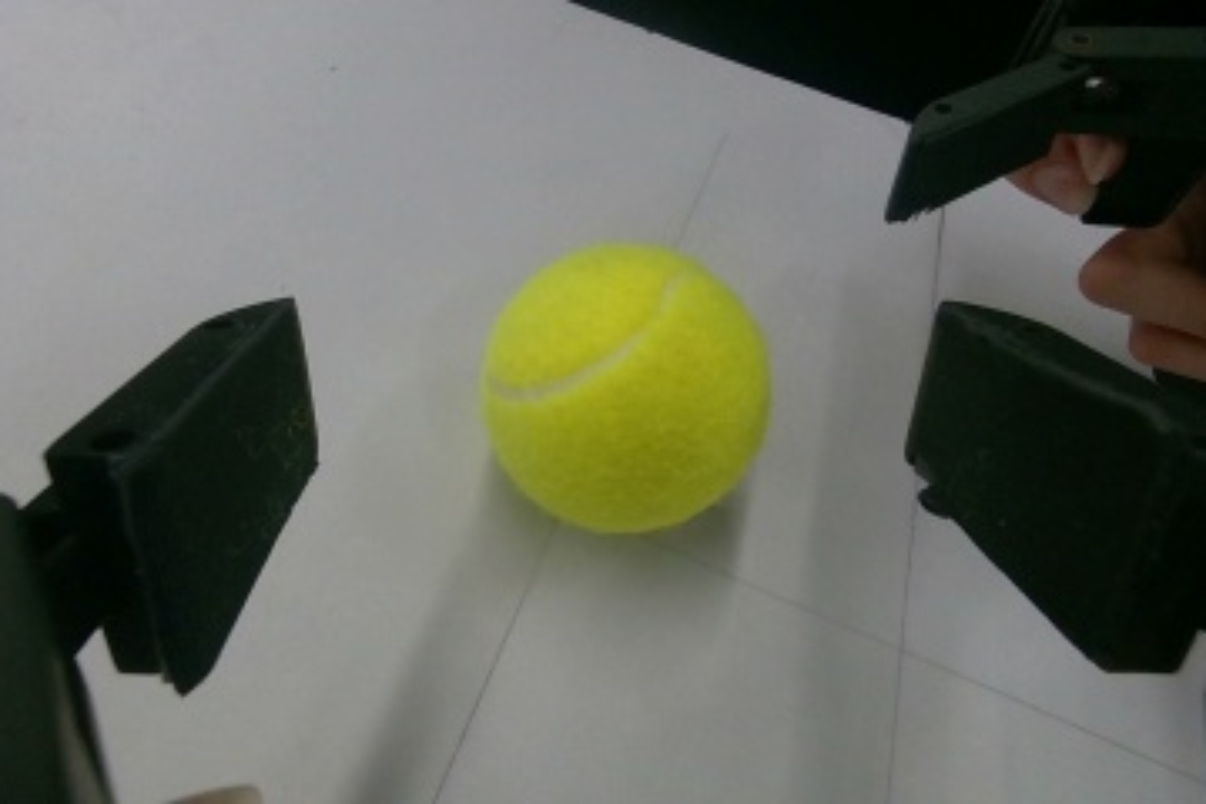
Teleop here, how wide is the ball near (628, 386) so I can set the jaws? ~6.2 centimetres
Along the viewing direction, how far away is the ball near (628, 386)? ~14.2 centimetres
